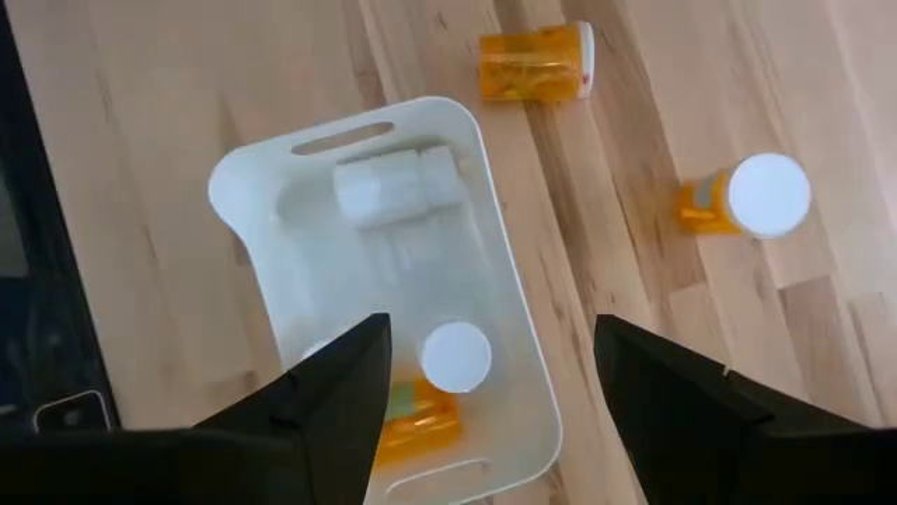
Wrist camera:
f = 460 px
In the wrist camera view, aligning the jaws with the bottle @ 422,425 takes a move of 3 cm left and 13 cm down.
To be level with the bottle @ 422,425, the gripper must still advance 12 cm.
